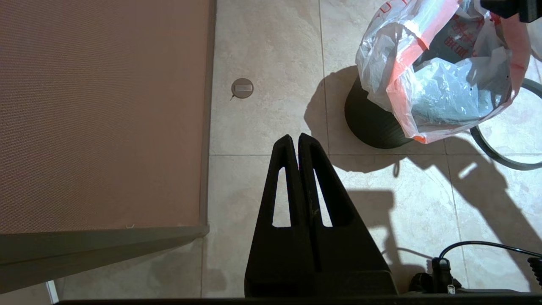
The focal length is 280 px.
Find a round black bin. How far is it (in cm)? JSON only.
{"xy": [373, 124], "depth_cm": 62.0}
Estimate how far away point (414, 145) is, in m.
0.731
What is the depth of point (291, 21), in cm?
84.3
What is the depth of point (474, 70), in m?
0.422
